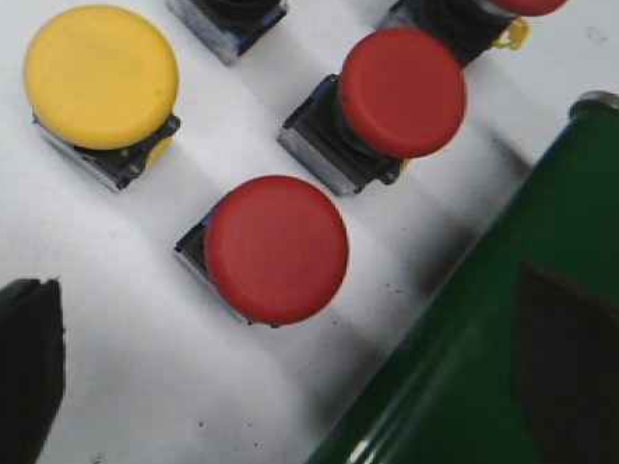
A grasp on the red button at pixel (275, 235) requires a jaw opening of about 4 cm.
Side to side, the width of the yellow button at pixel (101, 67) is about 4 cm.
